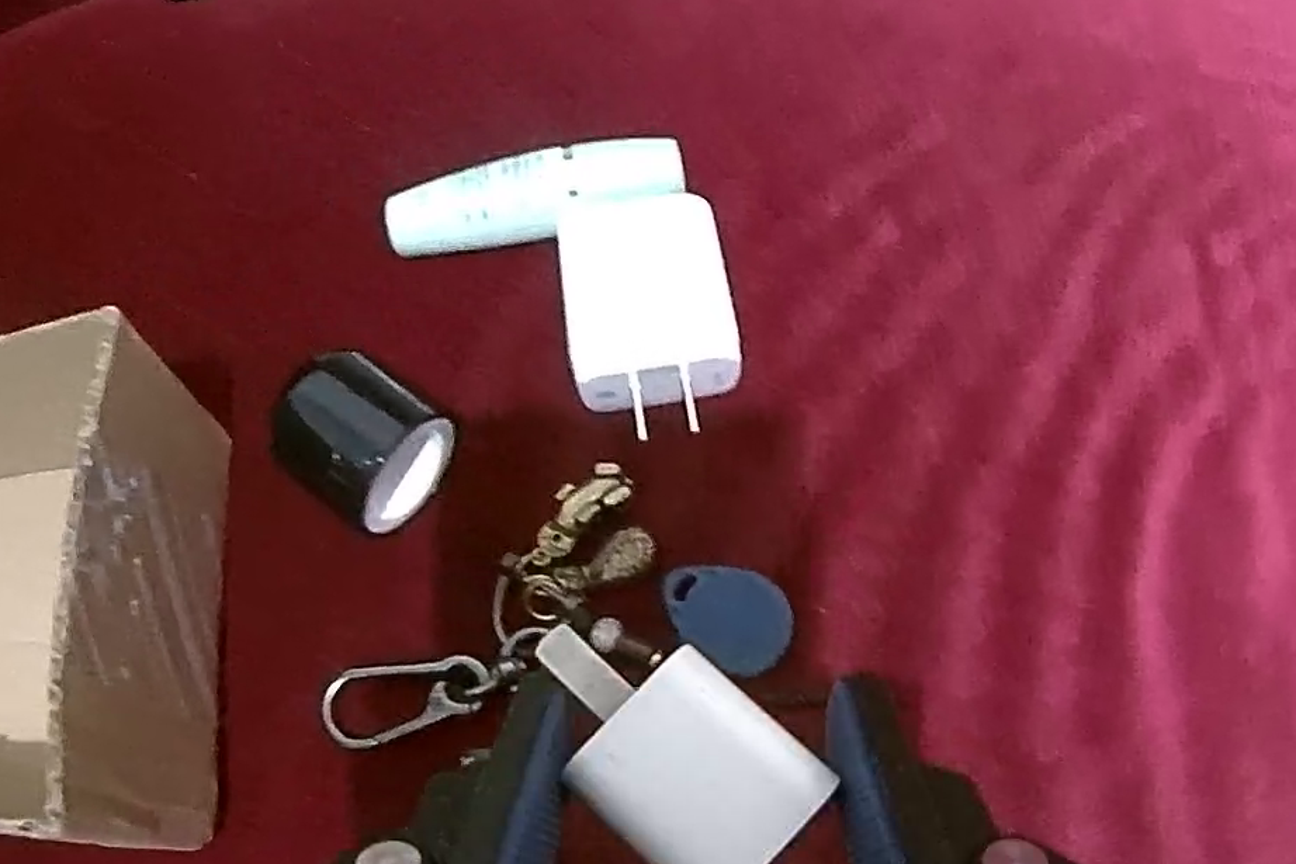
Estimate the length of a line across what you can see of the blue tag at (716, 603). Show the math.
Physical span ≈ 3.4 cm
Edges: (672, 572), (785, 653)
Span in pixels = √((785 − 672)² + (653 − 572)²) = 139 px
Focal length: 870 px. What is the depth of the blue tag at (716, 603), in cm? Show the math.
Distance from the camera = focal length × physical span ÷ span in pixels = 870 × 3.4 ÷ 139 = 21.3 cm
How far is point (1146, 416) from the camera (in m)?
0.24
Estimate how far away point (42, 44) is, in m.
0.30
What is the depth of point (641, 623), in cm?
21.2
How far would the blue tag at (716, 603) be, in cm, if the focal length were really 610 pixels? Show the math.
Distance from the camera = focal length × physical span ÷ span in pixels = 610 × 3.4 ÷ 139 = 14.9 cm
